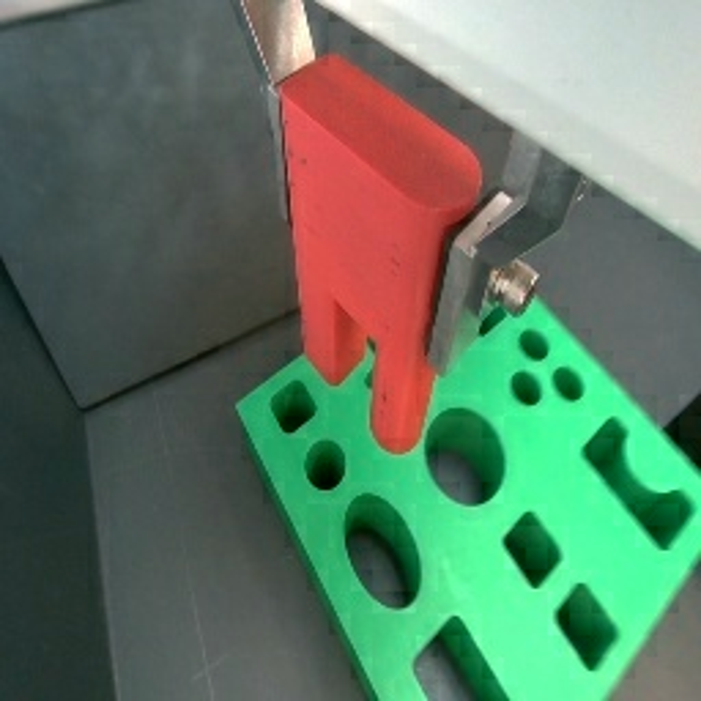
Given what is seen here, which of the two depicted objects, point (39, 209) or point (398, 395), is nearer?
point (398, 395)

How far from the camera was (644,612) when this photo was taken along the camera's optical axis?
239 millimetres

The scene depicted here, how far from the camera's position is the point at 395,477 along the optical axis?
0.273m

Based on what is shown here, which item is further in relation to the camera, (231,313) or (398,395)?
(231,313)

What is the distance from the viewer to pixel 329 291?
0.161 metres

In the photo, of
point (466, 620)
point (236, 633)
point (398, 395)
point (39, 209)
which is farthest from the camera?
point (39, 209)

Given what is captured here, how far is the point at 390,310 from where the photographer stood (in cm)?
13.7

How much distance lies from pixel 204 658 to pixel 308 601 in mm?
70

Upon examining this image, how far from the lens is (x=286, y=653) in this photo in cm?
27.2

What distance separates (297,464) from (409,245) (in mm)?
185

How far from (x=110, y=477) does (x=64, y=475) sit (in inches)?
1.36

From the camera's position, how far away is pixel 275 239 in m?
0.373

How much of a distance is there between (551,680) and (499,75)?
0.784ft

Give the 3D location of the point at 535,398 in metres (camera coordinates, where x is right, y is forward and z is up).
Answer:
(0.140, 0.310, -0.024)

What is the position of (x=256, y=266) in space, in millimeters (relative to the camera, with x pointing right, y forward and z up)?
(-75, 372, 56)

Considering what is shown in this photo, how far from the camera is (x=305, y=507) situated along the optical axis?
264 millimetres

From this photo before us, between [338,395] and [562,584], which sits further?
[338,395]

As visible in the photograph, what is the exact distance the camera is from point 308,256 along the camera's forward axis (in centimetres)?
16.0

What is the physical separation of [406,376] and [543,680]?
0.166 meters

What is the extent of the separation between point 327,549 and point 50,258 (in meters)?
0.262

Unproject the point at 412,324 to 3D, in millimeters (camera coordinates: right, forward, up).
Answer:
(22, 134, 7)

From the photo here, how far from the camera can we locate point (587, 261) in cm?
42.9

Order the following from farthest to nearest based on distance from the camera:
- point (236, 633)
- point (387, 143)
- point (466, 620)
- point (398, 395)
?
point (236, 633)
point (466, 620)
point (398, 395)
point (387, 143)
